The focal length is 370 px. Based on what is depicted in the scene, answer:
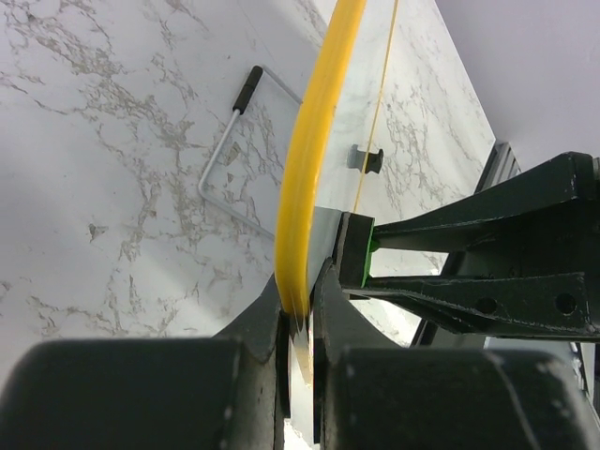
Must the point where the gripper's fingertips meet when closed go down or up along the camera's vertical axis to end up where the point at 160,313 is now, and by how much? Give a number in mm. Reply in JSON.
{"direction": "down", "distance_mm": 41}

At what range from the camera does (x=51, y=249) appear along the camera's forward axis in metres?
0.212

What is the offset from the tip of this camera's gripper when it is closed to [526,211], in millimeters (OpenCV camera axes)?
(97, -25, 8)

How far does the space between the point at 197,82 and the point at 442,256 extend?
402 millimetres

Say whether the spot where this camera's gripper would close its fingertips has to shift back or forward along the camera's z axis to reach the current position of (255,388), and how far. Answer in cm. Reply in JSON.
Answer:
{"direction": "back", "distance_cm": 10.1}

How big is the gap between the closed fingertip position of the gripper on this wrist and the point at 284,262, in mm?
63

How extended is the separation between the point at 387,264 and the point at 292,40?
0.272 metres

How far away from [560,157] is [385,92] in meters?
0.394

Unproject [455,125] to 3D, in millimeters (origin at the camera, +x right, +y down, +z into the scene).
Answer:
(269, -182, 656)

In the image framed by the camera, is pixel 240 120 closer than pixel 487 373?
No

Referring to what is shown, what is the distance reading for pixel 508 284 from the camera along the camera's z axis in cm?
15.6

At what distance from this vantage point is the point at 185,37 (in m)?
0.301

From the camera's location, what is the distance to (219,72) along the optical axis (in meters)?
0.319

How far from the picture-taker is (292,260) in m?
0.087

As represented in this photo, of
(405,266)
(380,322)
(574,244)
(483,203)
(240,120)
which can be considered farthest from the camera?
(405,266)

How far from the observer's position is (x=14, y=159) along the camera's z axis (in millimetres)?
208

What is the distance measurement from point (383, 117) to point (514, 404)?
49.7 cm

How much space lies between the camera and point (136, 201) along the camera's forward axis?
0.822 feet

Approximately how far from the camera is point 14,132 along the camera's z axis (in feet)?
0.690

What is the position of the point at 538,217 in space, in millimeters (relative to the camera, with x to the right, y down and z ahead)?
(103, -4, 161)

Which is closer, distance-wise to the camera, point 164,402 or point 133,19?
point 164,402

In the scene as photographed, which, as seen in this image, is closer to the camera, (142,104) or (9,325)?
(9,325)

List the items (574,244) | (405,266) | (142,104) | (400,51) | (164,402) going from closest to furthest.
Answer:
(164,402) < (574,244) < (142,104) < (405,266) < (400,51)

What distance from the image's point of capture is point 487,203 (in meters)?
0.173

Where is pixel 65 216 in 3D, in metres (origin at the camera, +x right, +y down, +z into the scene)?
(-0.145, -0.006, 0.220)

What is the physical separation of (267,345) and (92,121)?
0.235 metres

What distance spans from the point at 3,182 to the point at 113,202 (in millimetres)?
57
